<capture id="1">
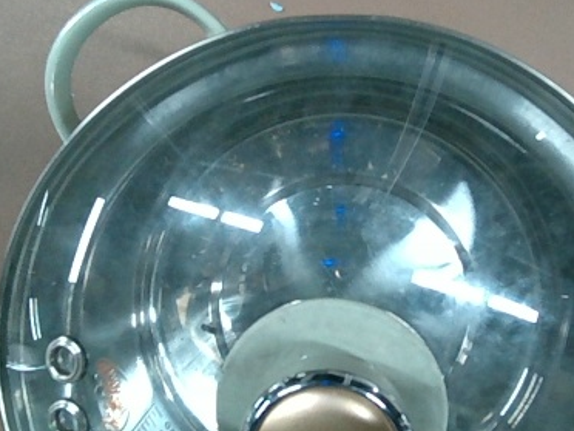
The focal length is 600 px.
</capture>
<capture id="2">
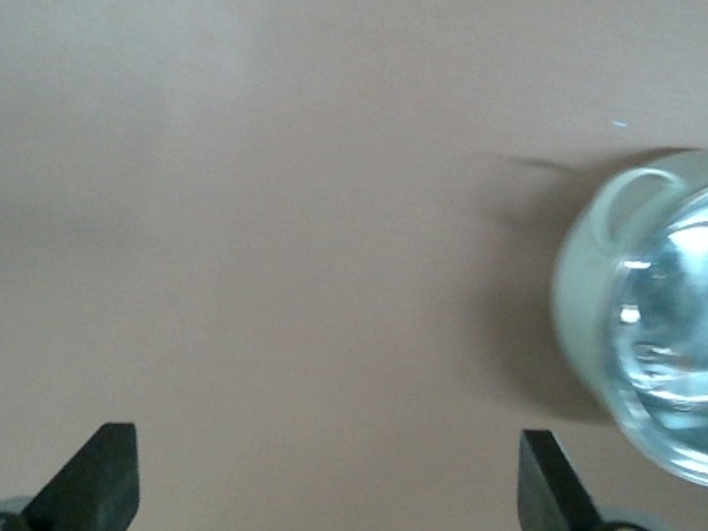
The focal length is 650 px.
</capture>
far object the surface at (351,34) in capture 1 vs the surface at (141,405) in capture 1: The surface at (141,405) in capture 1.
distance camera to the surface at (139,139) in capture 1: 21.2 cm.
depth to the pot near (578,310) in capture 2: 51.2 cm.
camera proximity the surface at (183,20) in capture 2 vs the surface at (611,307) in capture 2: The surface at (611,307) in capture 2.
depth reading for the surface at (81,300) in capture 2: 61.9 cm.
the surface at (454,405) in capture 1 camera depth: 23.7 cm.
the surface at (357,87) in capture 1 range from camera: 20.9 cm.
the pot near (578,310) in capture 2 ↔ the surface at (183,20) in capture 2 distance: 41.1 cm.
